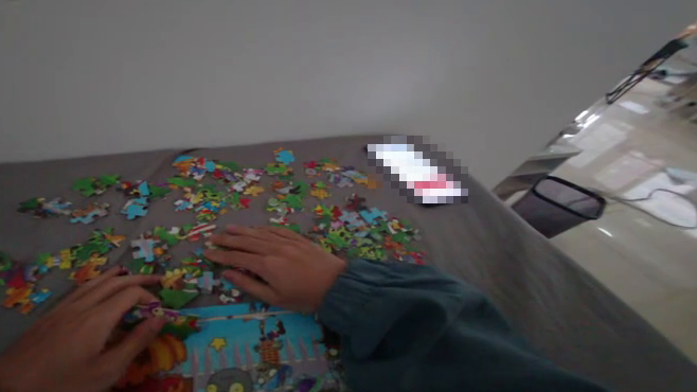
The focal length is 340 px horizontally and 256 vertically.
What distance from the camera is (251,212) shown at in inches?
15.50

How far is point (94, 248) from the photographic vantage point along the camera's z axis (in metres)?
0.293

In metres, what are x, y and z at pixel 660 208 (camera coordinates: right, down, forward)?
(1.700, 0.077, 2.399)

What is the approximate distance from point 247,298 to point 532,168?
1.405 meters

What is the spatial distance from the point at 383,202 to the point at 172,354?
0.323 m

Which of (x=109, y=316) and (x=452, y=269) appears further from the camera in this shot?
(x=452, y=269)

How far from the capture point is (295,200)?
1.406 feet

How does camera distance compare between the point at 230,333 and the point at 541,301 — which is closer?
the point at 230,333

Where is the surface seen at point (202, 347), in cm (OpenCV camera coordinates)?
(-12.0, 16.6, 27.1)

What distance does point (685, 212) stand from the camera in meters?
2.359

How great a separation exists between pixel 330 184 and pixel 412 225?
123mm

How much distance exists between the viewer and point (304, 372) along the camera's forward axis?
0.286m

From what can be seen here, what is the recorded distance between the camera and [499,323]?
34.7cm

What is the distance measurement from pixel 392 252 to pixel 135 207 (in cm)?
30.0

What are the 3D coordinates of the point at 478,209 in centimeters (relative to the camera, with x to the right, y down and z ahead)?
(16.8, 2.3, 51.6)

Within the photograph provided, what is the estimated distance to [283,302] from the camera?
29.4 cm

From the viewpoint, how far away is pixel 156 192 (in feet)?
1.202

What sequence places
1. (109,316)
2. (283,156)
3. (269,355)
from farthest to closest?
(283,156) > (269,355) > (109,316)

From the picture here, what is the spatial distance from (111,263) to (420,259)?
327 millimetres

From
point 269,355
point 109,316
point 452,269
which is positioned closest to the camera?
point 109,316

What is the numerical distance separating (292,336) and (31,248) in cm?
27.0

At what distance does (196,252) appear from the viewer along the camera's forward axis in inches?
13.08

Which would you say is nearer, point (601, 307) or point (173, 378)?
point (173, 378)
